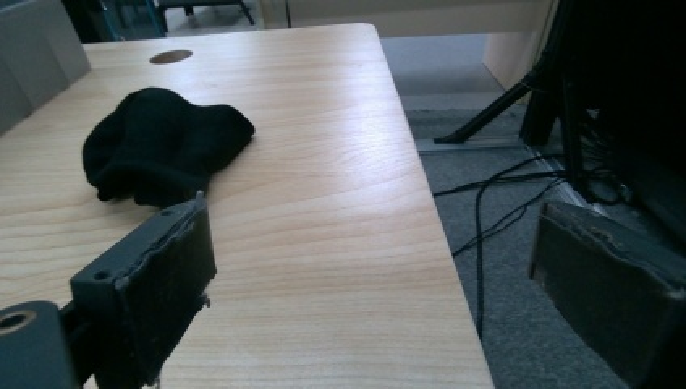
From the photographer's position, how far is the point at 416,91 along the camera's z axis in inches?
66.54

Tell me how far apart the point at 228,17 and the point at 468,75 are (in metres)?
2.253

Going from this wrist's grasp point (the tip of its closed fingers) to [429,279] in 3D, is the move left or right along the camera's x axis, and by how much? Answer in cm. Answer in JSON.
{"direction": "right", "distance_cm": 2.9}

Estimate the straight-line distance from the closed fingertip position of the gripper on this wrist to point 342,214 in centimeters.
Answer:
7.7

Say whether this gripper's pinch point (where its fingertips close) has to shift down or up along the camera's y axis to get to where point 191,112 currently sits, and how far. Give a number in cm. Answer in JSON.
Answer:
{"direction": "up", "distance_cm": 5.9}

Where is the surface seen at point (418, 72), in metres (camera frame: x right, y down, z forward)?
(0.405, -0.651, 1.876)

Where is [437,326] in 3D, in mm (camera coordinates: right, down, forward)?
(37, 51, 136)

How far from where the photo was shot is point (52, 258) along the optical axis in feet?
0.581

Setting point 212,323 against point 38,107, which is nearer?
point 212,323

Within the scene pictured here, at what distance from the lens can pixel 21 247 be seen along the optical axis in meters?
0.185

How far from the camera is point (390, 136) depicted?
0.247 meters

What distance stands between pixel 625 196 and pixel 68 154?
132.6 cm

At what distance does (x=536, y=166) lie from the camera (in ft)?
4.020

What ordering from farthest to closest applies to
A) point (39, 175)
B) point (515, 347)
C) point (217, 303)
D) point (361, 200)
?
1. point (515, 347)
2. point (39, 175)
3. point (361, 200)
4. point (217, 303)

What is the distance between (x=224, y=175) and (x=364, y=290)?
123 mm

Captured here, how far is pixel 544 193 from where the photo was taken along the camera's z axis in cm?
111.6

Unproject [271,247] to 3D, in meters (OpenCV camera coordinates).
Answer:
(-0.035, 0.026, 0.173)

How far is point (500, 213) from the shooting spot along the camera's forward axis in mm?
1059

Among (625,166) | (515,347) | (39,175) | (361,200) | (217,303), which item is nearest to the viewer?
(217,303)

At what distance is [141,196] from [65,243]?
0.047 m

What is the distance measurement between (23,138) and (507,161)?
1.298 metres

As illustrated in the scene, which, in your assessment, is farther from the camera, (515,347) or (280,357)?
(515,347)

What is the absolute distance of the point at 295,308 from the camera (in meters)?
0.146

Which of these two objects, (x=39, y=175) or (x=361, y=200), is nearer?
(x=361, y=200)

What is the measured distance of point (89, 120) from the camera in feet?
0.979

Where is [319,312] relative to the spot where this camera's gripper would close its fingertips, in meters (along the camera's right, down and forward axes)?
(-0.018, 0.042, 0.032)

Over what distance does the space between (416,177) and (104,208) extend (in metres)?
0.185
